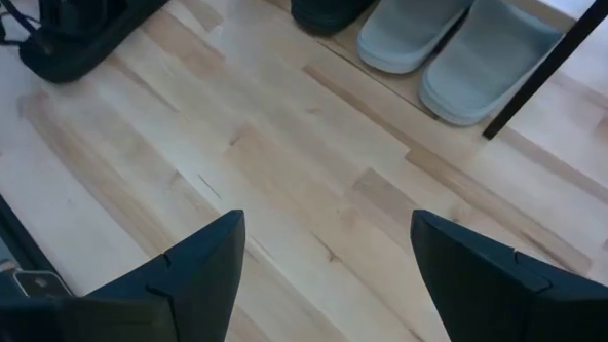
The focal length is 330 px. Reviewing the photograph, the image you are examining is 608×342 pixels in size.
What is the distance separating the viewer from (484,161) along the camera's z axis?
1.088 ft

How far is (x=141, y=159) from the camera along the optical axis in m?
0.352

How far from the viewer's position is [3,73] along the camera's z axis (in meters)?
0.406

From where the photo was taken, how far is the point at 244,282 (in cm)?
30.0

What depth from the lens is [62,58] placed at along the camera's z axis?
37.8 centimetres

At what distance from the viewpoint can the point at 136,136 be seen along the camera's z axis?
36.3cm

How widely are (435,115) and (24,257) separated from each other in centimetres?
43.7

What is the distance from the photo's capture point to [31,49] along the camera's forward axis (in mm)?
382

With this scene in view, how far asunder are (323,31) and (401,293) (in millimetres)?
302

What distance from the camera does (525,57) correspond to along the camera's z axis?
1.145 ft

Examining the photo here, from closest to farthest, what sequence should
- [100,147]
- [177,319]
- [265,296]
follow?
[177,319]
[265,296]
[100,147]

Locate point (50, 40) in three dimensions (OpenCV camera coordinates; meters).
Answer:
(-0.295, -0.152, 0.384)

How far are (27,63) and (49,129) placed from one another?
0.084 meters

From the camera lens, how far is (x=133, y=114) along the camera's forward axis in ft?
1.229

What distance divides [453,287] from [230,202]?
27.0 centimetres

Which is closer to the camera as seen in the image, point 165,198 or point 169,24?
point 165,198

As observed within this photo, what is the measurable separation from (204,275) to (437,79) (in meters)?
0.336

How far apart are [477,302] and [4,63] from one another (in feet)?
1.833

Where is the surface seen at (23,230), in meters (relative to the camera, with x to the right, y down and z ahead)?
(-0.279, 0.059, 0.328)

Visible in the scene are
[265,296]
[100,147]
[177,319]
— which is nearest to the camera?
[177,319]

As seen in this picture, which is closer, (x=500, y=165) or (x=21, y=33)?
(x=500, y=165)

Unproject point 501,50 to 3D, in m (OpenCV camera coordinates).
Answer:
(0.214, -0.130, 0.353)

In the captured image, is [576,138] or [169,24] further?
[169,24]
